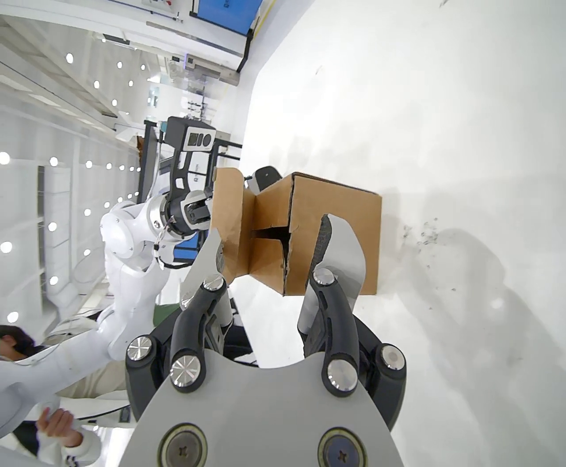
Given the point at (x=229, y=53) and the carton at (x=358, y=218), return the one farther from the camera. The point at (x=229, y=53) is the more distant one.
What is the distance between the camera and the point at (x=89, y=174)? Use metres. It's roughly 4.366 m from the lens.
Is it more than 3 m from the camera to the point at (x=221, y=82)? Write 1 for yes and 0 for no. 1
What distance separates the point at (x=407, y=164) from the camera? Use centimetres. 14.8 cm or so.
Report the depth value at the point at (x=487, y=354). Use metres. Close to 0.093 m.
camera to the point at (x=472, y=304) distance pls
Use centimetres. Depth: 10.3 cm.
